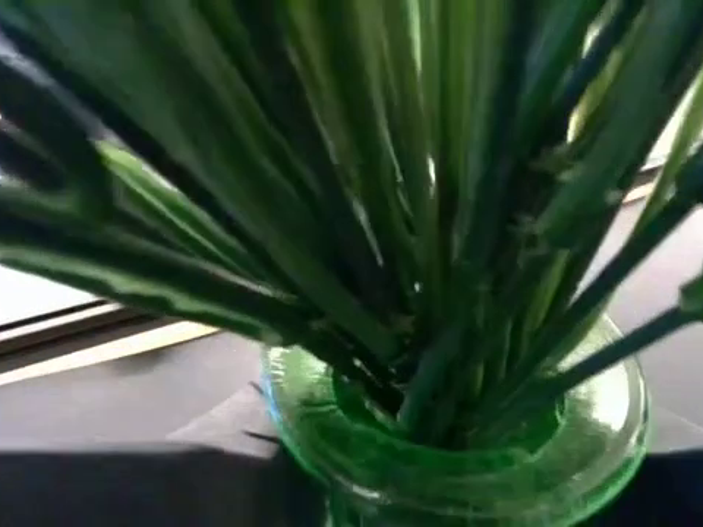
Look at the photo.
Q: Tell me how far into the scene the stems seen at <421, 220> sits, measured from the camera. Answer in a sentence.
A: Relative to the camera, the stems seen at <421, 220> sits at a depth of 6.5 cm.
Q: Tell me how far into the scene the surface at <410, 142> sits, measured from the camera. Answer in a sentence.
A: Relative to the camera, the surface at <410, 142> sits at a depth of 6.1 cm.
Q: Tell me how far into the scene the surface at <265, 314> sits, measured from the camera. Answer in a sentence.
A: Relative to the camera, the surface at <265, 314> sits at a depth of 6.6 cm.
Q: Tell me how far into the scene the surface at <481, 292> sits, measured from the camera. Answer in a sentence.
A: Relative to the camera, the surface at <481, 292> sits at a depth of 6.4 cm.
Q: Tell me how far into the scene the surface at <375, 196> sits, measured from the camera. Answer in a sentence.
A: Relative to the camera, the surface at <375, 196> sits at a depth of 6.3 cm.
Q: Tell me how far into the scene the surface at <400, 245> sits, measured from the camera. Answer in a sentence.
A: Relative to the camera, the surface at <400, 245> sits at a depth of 6.6 cm.
